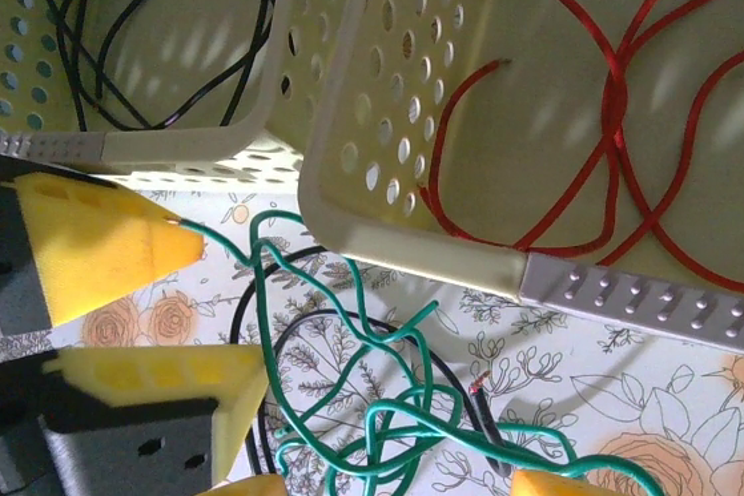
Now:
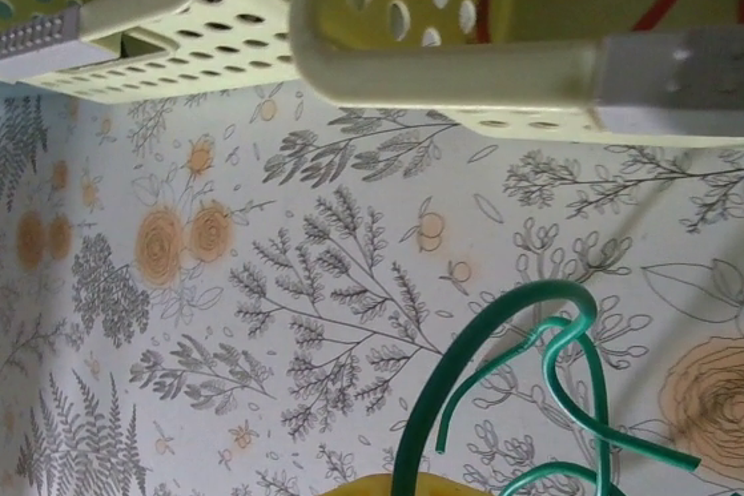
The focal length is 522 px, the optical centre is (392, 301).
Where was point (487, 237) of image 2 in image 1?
[446, 345]
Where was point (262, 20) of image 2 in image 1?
[268, 159]
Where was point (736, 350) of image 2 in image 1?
[640, 443]
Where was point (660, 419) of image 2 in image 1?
out of view
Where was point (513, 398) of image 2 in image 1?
[467, 482]
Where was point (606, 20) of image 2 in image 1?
[541, 186]
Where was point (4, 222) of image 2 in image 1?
out of view
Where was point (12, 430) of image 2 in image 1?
out of view
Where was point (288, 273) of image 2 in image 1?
hidden
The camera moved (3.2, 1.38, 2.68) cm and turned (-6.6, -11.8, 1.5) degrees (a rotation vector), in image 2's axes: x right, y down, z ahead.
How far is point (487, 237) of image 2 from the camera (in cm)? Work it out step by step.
Same point in image 1: (446, 345)
Lens distortion: small
Without the rotation = (446, 345) rotated by (6.6, 11.8, -1.5) degrees = (559, 282)
Disparity in x = 559 - 487 = 72 px
Pixels from centre = 559 - 392 = 167 px
Depth = (focal length * move right - pixels from centre * move ahead) / disparity = (522 * 3.2 - 167 * 2.68) / 72 = (1670.4 - 447.56) / 72 = 1222.84 / 72 = 17.0 cm
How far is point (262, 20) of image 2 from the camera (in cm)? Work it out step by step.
Same point in image 1: (268, 159)
Lens distortion: small
Without the rotation = (268, 159) rotated by (6.6, 11.8, -1.5) degrees = (371, 99)
Disparity in x = 371 - 262 = 109 px
Pixels from centre = 371 - 392 = -21 px
Depth = (focal length * move right - pixels from centre * move ahead) / disparity = (522 * 3.2 - (-21) * 2.68) / 109 = (1670.4 - (-56.28)) / 109 = 1726.68 / 109 = 15.8 cm
